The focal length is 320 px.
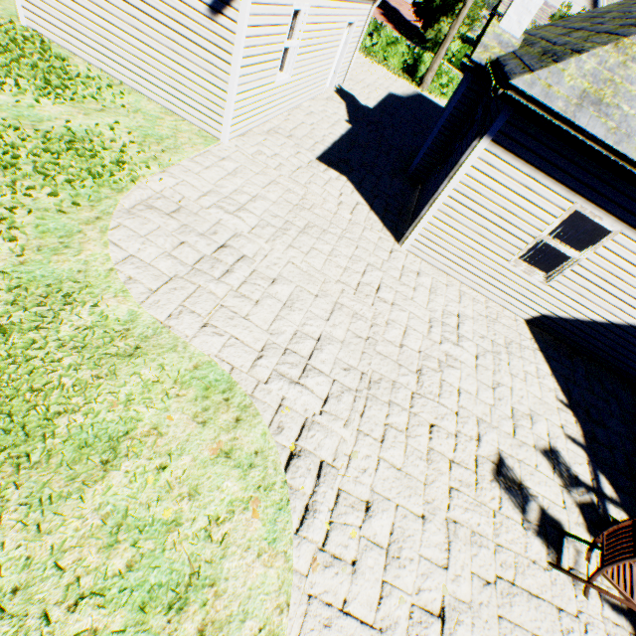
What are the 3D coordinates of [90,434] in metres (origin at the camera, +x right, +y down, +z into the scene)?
(-2.29, 1.18, 3.21)

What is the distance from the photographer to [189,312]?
175 inches

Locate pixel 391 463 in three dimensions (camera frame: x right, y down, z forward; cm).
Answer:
(97, 194, 424)

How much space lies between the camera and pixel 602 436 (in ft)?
20.5

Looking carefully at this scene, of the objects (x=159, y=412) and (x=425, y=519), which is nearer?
(x=159, y=412)

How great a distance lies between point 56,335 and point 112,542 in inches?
90.1

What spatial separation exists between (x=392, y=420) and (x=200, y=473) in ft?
8.73

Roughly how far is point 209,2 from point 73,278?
18.4ft

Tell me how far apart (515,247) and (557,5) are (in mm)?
47645

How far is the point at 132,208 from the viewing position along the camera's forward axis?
5.18 meters

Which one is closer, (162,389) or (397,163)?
(162,389)

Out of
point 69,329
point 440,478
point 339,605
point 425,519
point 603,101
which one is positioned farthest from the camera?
point 603,101

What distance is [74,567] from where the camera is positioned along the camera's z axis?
263cm

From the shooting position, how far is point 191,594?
2799 mm

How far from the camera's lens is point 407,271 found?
7.13 meters

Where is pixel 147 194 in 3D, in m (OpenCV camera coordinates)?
(-2.95, -2.14, 5.50)

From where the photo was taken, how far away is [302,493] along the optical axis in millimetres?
3615

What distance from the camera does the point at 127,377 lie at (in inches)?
144

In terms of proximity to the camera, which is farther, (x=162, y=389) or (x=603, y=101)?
(x=603, y=101)

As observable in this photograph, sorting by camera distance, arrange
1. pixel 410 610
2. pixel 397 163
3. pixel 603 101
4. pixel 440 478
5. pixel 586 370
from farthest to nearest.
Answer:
pixel 397 163
pixel 586 370
pixel 603 101
pixel 440 478
pixel 410 610

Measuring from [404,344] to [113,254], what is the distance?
482 cm

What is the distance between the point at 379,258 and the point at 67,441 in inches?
236

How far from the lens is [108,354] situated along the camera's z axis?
3709 millimetres
